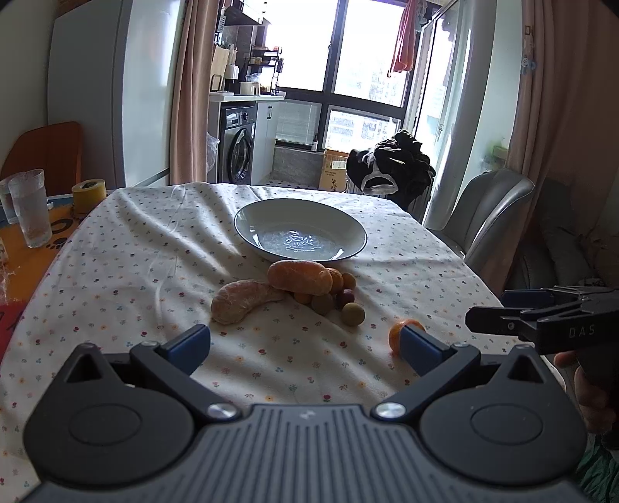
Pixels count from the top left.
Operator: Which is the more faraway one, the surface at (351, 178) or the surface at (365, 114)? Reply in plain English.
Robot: Seen from the camera, of the surface at (351, 178) and the surface at (365, 114) the further one is the surface at (365, 114).
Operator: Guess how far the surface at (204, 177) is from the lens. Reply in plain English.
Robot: Measured from the camera, the surface at (204, 177) is 1.43 meters away.
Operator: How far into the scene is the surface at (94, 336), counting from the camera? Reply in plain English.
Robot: The distance between the lens and the surface at (94, 336) is 0.24 meters.
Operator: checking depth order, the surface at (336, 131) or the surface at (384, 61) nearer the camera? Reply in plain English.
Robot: Between the surface at (336, 131) and the surface at (384, 61), the one more in the foreground is the surface at (384, 61).
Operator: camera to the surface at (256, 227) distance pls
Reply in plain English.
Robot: The surface at (256, 227) sits 0.46 meters from the camera.
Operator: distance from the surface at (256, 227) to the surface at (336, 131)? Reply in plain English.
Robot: Between the surface at (256, 227) and the surface at (336, 131), the distance is 2.72 meters.
